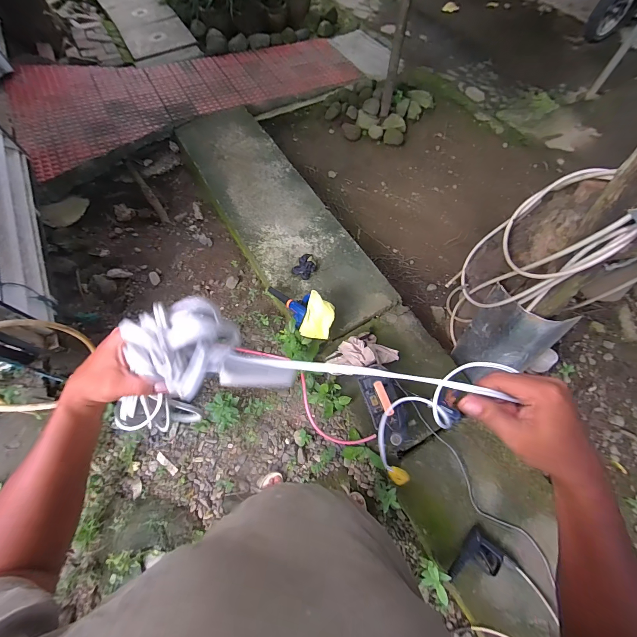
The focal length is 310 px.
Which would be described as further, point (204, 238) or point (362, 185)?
point (362, 185)

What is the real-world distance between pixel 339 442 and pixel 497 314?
91.9 cm

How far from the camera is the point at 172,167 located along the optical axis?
239.8cm

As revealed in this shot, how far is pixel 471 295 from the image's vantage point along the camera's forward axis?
1.481 meters

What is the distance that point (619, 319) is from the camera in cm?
167.8

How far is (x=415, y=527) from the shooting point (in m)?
1.329

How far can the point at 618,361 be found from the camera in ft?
5.234

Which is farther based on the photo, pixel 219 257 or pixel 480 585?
pixel 219 257

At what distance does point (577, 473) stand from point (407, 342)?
1313 millimetres

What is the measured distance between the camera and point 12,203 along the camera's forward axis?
1581 mm

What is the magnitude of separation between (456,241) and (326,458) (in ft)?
5.224

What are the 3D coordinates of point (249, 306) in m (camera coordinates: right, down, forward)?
(-0.404, -0.072, 1.785)

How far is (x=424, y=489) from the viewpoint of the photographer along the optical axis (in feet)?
4.452

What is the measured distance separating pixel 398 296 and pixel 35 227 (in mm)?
2006

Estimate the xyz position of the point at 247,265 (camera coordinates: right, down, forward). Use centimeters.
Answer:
(-43.4, -32.6, 187.1)

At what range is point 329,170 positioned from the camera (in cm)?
242.4

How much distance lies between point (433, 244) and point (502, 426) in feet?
6.328

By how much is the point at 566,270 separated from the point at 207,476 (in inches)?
64.57

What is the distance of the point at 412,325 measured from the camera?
5.322 ft

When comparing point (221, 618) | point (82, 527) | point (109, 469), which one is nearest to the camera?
point (221, 618)

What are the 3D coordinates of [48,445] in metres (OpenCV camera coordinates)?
(-0.313, 0.147, 0.353)

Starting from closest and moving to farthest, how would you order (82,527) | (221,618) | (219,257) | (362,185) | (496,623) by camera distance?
(221,618) < (496,623) < (82,527) < (219,257) < (362,185)

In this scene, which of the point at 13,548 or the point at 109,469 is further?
the point at 109,469
